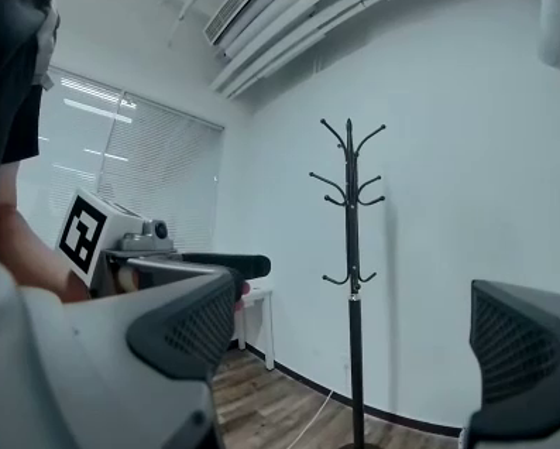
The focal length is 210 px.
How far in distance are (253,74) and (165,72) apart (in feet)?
3.187

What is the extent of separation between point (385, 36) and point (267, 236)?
6.490 feet

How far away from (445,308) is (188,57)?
3223 mm

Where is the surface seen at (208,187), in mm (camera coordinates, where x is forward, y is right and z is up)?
(2301, -771, 372)

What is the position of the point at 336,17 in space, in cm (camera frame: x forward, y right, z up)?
(111.0, 31.5, 156.3)

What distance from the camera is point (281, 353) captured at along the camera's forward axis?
5.765 ft

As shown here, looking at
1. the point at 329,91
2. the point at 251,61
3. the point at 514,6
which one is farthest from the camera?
the point at 251,61

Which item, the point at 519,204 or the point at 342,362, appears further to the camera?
the point at 342,362

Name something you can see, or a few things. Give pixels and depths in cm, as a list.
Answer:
- tall black metal coat stand (350, 247): 83.8 cm

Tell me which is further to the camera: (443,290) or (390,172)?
(390,172)

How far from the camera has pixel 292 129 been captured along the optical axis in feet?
6.042

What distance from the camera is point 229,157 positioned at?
2.434 m

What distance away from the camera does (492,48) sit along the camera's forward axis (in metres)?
0.498

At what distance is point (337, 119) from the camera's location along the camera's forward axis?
1411mm

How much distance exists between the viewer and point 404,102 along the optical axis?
0.983 m

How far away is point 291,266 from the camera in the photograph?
1701 mm

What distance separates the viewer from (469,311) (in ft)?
2.346

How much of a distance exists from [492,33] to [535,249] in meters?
1.251
